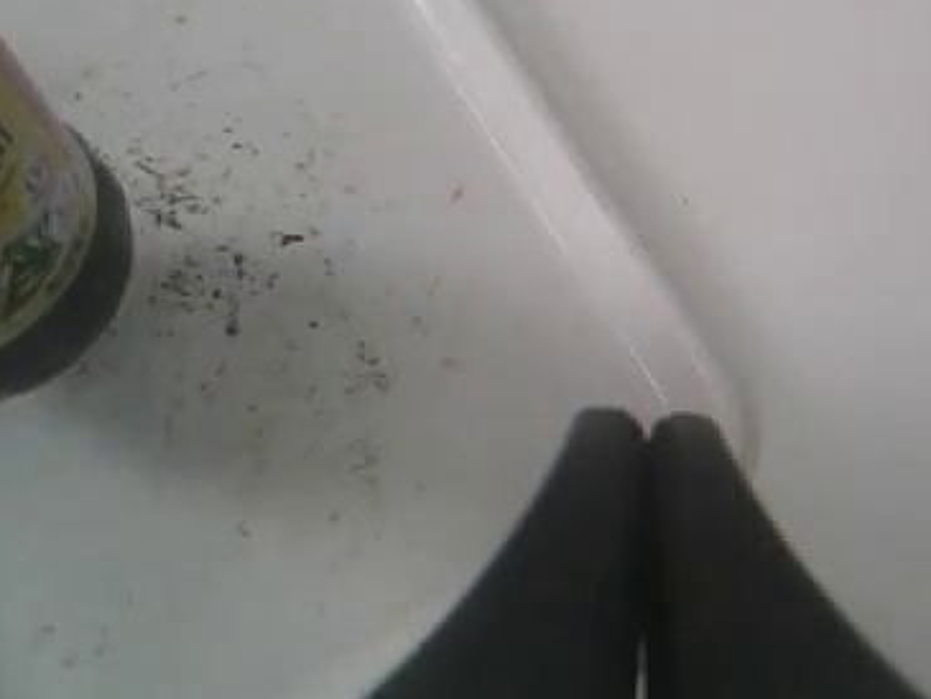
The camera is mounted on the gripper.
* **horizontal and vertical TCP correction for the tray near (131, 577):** left 112 millimetres, down 108 millimetres
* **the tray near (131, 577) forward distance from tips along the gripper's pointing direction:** 132 millimetres
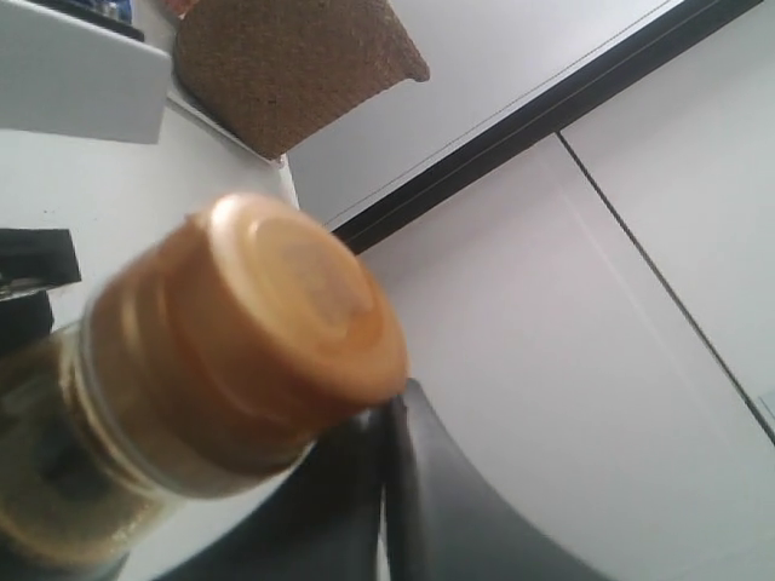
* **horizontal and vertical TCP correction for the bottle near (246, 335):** left 17 millimetres, up 37 millimetres
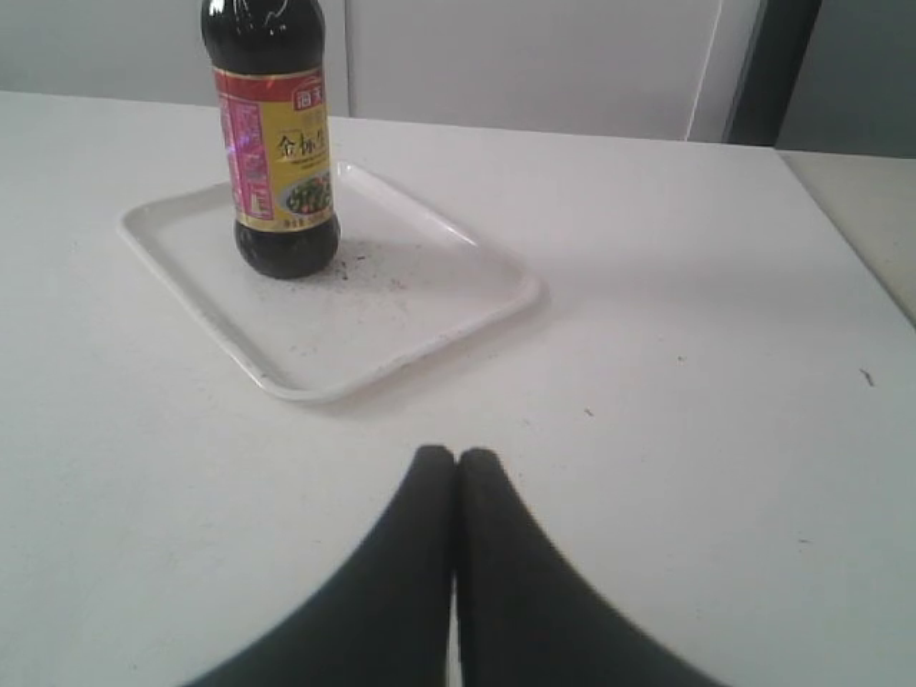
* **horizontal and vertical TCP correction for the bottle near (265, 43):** left 95 millimetres, up 74 millimetres
